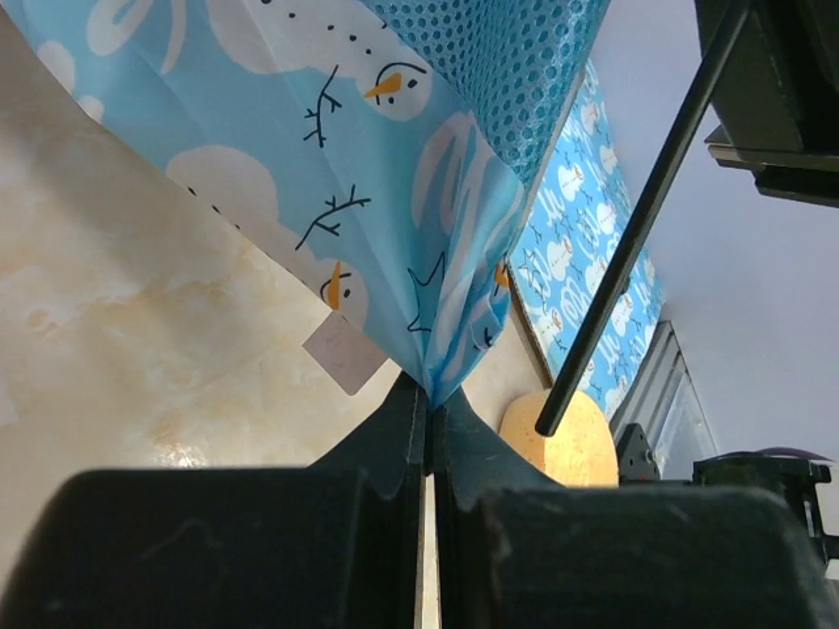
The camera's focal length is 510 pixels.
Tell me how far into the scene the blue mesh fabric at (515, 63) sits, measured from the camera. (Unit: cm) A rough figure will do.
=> about 11 cm
